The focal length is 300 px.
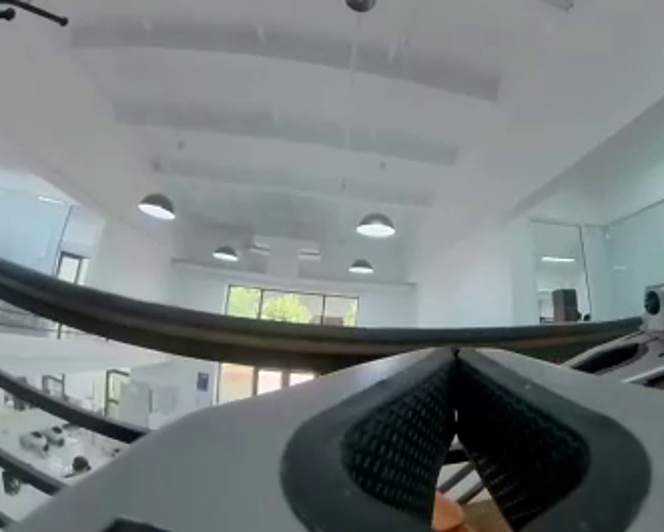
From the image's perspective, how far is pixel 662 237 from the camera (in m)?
2.432

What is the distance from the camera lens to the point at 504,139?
10.626ft

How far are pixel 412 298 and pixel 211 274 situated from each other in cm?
532.4

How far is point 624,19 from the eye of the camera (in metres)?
1.115

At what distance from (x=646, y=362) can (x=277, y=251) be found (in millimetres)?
7805

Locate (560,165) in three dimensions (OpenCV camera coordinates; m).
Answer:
(2.133, -0.931, 2.215)

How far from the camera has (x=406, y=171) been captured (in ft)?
17.002

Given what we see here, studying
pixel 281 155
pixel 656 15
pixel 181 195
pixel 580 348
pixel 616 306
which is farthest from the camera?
pixel 181 195

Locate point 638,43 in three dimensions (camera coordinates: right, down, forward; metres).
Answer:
(2.137, -1.650, 1.062)

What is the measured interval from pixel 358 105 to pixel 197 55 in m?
2.243

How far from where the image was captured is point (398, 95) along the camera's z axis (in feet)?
11.742

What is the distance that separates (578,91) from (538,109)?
65.3 centimetres

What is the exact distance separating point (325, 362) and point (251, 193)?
6422 mm

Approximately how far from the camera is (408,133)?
4377 millimetres

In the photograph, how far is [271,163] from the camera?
18.475 ft

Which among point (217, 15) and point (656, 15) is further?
point (217, 15)

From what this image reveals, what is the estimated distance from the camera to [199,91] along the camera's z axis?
4.185 meters

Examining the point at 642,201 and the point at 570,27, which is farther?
the point at 642,201

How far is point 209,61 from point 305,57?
1.321 metres

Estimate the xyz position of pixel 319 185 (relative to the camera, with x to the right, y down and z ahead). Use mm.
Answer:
(-283, -1569, 6112)

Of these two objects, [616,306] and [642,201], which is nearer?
[642,201]

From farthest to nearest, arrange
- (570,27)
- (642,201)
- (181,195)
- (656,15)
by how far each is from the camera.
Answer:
(181,195), (642,201), (570,27), (656,15)

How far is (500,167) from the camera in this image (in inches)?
132.65
